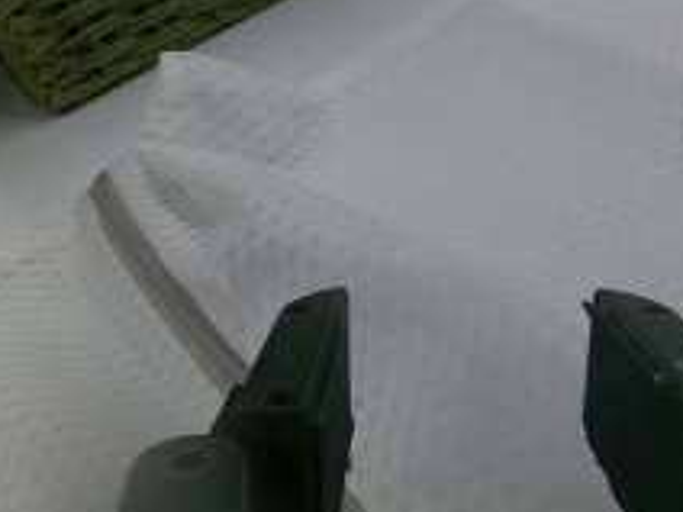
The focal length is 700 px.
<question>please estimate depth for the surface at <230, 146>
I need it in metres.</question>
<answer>Approx. 0.261 metres</answer>
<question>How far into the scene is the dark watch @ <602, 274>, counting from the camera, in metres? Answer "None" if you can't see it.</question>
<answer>None</answer>
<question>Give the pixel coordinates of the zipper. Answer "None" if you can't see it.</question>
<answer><211, 352></answer>
